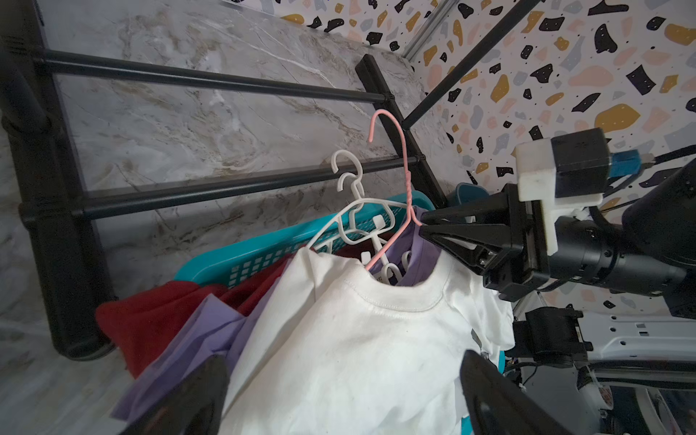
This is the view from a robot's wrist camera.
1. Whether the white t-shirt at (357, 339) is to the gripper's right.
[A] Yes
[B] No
[A]
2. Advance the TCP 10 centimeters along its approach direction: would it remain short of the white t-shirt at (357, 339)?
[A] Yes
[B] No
[B]
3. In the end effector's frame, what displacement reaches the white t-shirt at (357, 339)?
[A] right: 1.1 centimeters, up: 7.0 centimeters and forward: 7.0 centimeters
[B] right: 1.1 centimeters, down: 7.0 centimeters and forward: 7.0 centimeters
[B]
